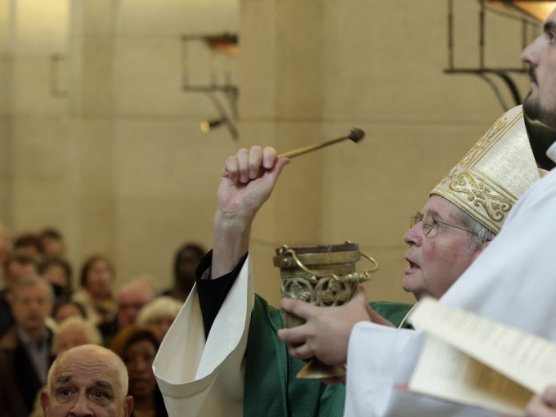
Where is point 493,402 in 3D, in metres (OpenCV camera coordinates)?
(0.30, 0.27, 2.01)

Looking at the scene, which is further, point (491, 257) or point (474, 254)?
point (474, 254)

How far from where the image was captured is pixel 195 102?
1100cm

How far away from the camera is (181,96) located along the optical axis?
436 inches

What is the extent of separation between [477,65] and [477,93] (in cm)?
13

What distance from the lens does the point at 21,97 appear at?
17.5m

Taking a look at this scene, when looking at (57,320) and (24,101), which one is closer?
(57,320)

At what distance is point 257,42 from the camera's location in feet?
23.1

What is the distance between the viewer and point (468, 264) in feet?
10.6

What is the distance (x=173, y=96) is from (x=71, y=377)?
7149 millimetres

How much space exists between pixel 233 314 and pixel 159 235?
26.1 ft

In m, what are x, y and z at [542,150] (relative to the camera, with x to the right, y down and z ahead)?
(0.57, -0.12, 3.11)

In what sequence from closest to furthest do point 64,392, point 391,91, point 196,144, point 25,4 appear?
point 64,392 → point 391,91 → point 196,144 → point 25,4

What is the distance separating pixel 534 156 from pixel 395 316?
2.38 feet

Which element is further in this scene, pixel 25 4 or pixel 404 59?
pixel 25 4

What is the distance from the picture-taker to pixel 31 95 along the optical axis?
57.4ft

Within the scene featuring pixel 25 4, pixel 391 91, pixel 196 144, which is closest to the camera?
pixel 391 91

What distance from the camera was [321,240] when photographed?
6.94 m

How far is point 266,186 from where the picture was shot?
3.28m

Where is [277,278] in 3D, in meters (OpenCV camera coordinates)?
(0.00, 0.32, 6.81)

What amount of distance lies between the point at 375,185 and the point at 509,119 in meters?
3.72

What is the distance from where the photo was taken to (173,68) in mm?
11063

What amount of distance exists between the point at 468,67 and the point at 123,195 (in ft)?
16.2
